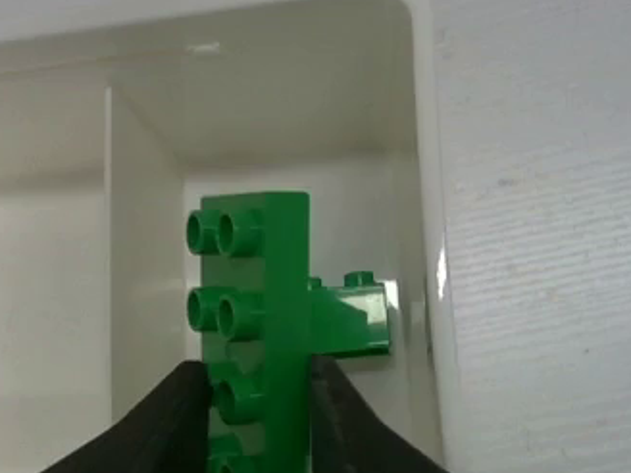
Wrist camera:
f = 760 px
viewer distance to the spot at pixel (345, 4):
19 centimetres
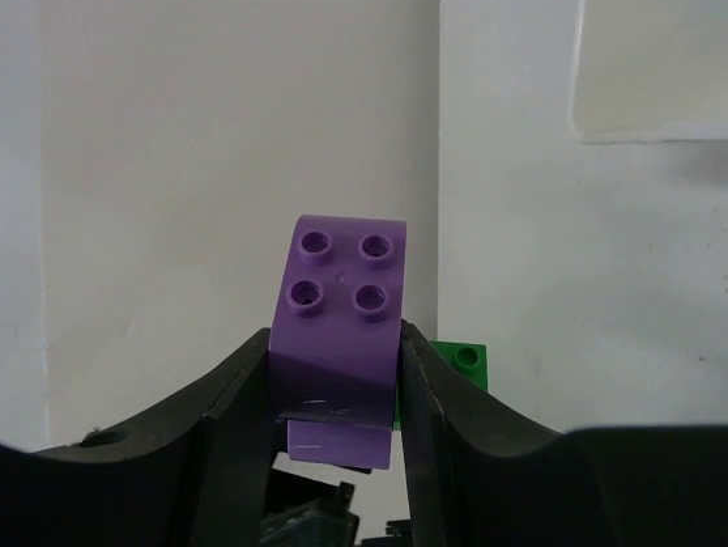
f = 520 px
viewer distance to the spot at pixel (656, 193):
32 centimetres
